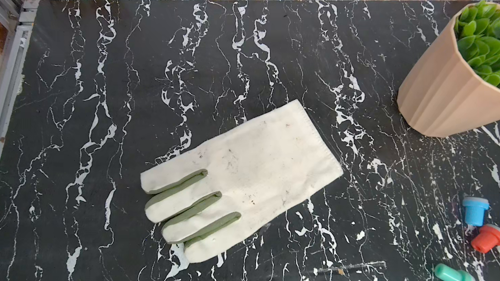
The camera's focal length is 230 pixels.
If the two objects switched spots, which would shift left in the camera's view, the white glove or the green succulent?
the green succulent

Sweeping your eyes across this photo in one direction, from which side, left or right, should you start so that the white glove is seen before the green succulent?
left

